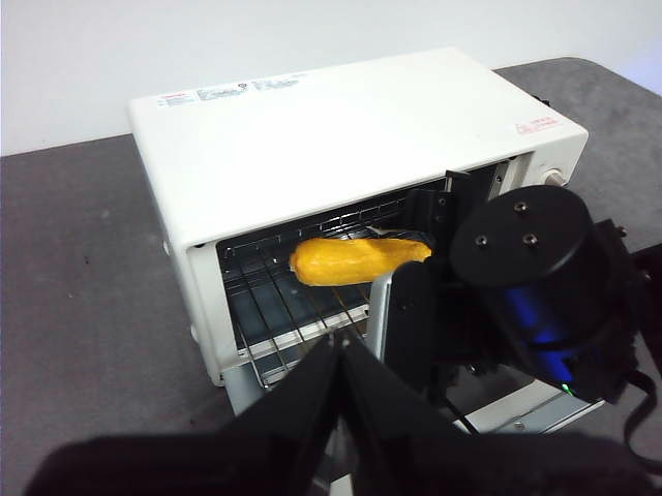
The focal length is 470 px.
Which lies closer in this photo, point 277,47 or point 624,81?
point 277,47

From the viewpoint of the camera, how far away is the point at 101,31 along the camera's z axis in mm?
639

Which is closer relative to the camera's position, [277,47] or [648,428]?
[648,428]

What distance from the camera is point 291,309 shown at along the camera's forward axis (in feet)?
1.564

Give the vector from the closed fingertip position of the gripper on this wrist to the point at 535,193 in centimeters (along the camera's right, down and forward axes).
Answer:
(8.2, -5.3, 7.7)

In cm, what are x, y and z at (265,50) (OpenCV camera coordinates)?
(-11.5, -31.3, 74.0)

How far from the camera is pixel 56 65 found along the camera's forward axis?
647mm

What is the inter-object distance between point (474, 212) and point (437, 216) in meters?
0.061

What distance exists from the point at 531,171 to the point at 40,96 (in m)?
0.659

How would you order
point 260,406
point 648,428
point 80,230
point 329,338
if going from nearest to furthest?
point 260,406
point 329,338
point 648,428
point 80,230

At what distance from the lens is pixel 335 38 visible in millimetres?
770

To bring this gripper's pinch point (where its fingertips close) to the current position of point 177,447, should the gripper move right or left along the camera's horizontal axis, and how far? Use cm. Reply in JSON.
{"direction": "left", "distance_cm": 2.0}

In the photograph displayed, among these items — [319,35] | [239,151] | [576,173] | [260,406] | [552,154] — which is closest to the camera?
[260,406]

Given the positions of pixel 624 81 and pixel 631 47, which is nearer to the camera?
pixel 624 81

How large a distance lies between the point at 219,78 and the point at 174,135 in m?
0.410

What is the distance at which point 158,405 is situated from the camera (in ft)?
1.401

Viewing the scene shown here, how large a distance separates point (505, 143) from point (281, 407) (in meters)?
0.347

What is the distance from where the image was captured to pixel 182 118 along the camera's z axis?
0.401 metres

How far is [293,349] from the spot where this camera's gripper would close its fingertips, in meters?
0.313

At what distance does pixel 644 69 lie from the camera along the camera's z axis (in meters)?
1.097

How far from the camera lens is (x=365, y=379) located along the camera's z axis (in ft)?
0.319

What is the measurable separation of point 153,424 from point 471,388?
0.292 m

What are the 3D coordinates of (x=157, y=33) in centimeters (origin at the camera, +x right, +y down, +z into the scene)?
(-25.5, -30.4, 66.6)

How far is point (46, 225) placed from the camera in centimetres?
59.3

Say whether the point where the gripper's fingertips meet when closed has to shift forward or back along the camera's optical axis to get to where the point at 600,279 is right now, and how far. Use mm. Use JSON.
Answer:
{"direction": "forward", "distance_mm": 61}

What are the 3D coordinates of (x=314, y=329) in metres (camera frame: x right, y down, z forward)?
(-0.022, 0.074, 0.432)

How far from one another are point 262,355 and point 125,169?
41.9cm
